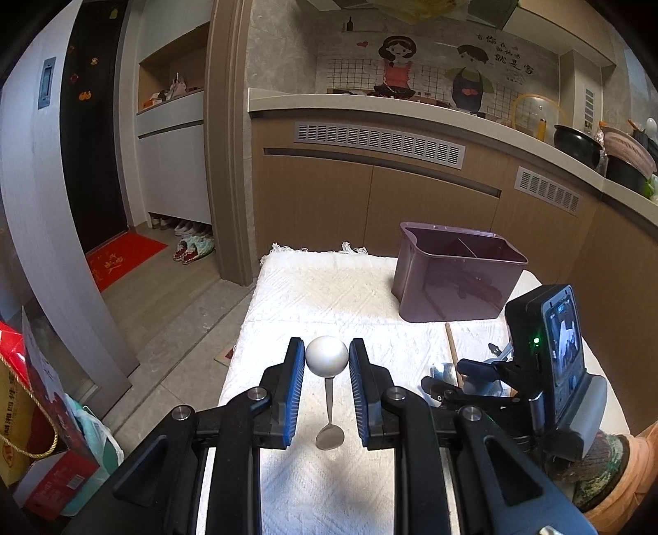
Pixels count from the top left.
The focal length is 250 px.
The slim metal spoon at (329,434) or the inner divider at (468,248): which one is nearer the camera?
the slim metal spoon
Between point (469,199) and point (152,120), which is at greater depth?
point (152,120)
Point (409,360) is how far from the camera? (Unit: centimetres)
27.0 cm
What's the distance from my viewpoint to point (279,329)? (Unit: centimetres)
30.0 cm
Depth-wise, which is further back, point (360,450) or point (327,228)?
point (327,228)
